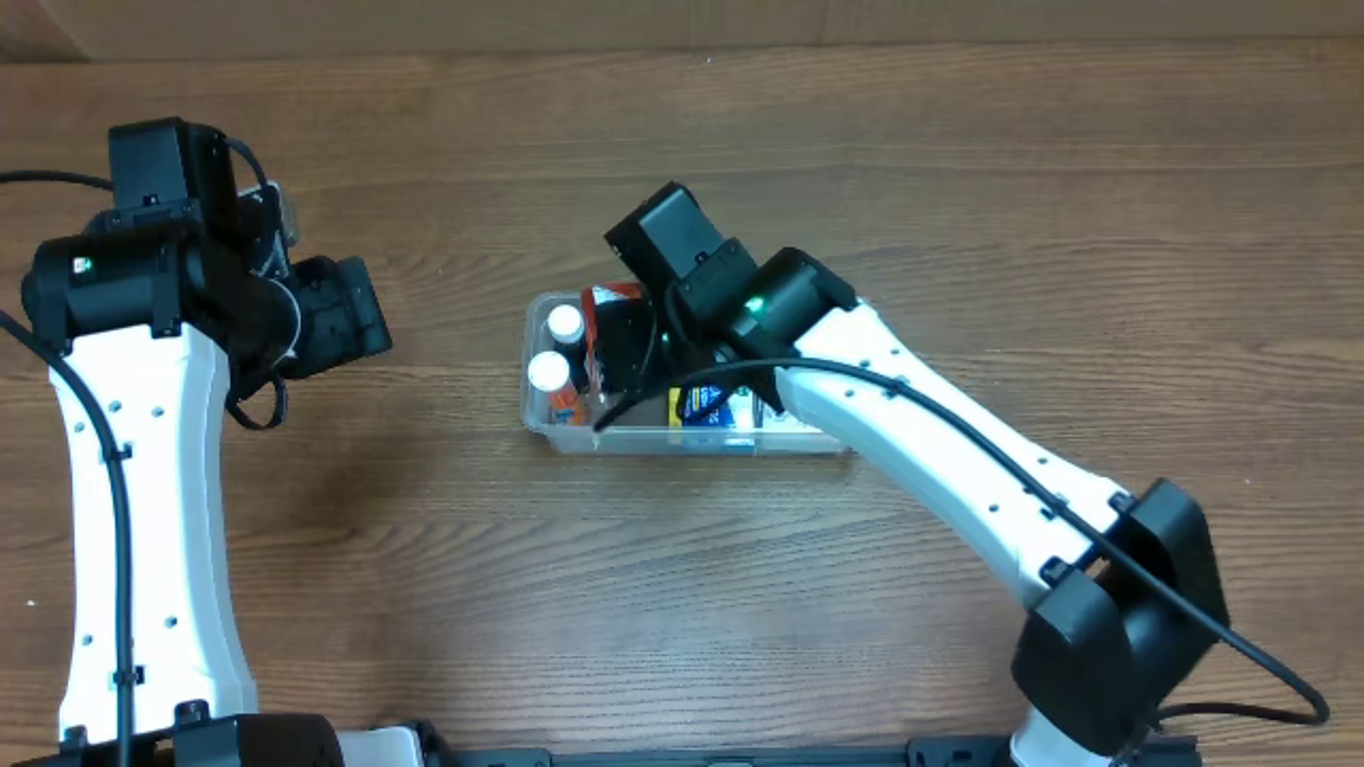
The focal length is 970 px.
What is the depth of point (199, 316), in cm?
45.7
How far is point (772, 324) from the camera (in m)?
0.533
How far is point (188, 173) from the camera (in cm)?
52.1
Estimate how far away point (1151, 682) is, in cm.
46.2
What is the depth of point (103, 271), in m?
0.445
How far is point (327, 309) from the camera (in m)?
0.627
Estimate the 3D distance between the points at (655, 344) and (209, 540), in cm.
32.7
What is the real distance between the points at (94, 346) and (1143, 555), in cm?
50.6
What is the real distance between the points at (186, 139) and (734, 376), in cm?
32.5
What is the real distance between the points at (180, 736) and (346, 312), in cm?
30.9
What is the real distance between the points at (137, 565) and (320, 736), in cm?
12.4
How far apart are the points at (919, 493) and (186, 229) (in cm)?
38.5
